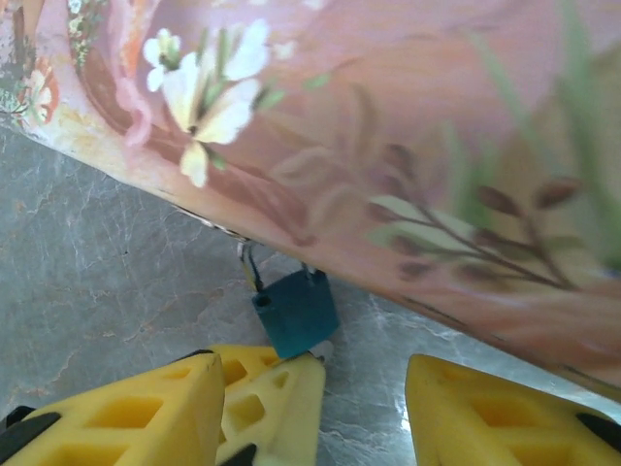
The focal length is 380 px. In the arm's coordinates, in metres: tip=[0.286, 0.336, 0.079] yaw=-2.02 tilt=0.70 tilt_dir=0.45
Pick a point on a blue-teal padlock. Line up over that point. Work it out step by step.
Blue-teal padlock: pixel (296, 310)
Spot straight below the gripper: (403, 317)
Error right in the picture ≈ -0.021 m
Error up in the picture ≈ 0.009 m
Picture right, in the arm's axes = (cos(yaw), sin(yaw)) = (cos(-2.02), sin(-2.02)) = (-0.434, -0.901)
Picture up, in the arm's axes = (-sin(yaw), cos(yaw)) = (0.901, -0.434)
Move = error right × picture right + error up × picture up = -0.021 × (-0.434, -0.901) + 0.009 × (0.901, -0.434) = (0.017, 0.015) m
Target = tip + move = (0.286, 0.336) + (0.017, 0.015) = (0.303, 0.351) m
Distance to move = √(0.017² + 0.015²) = 0.023 m
Lined up before moving (within 0.02 m)? 0.023 ≥ 0.02, so no
